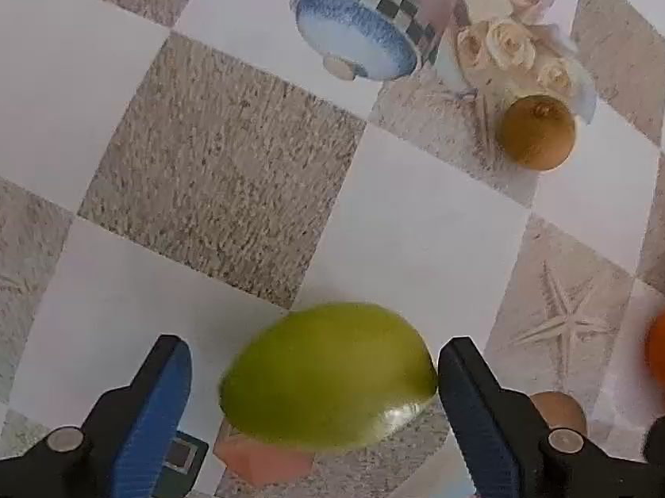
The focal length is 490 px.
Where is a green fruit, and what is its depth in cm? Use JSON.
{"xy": [334, 377], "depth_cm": 10.8}
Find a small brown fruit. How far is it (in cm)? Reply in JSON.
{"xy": [537, 131], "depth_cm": 14.1}
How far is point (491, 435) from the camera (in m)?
0.08
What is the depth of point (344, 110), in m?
0.15
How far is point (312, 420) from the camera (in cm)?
10.8
